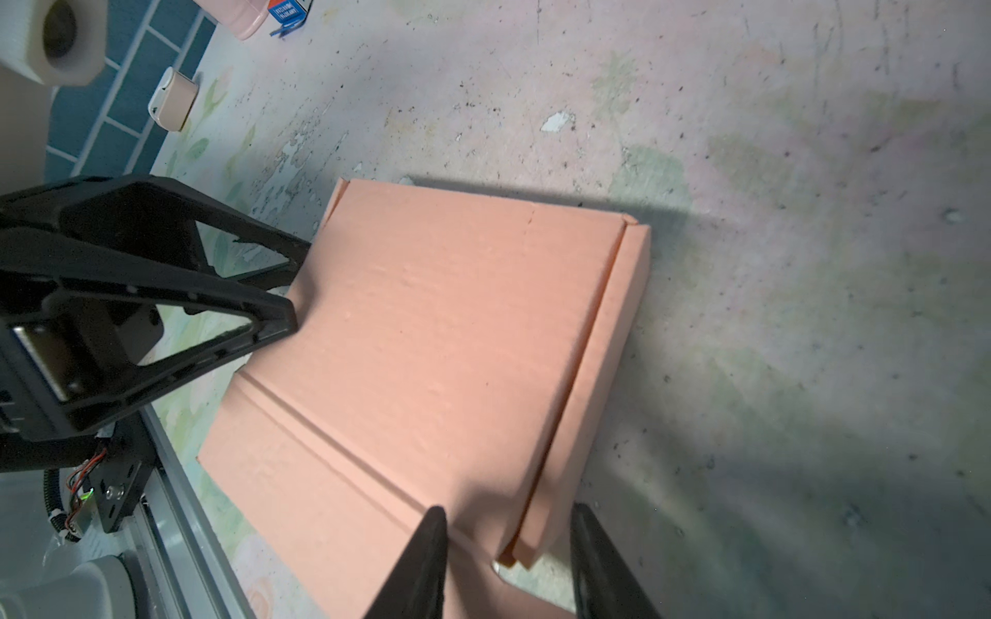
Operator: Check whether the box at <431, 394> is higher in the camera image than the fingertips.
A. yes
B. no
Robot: A
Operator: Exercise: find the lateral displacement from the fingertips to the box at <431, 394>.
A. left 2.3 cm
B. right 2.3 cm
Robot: A
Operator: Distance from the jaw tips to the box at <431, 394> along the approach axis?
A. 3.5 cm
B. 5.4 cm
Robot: A
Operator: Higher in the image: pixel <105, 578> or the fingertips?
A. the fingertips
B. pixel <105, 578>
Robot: A
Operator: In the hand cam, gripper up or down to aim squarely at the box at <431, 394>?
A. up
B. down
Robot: A
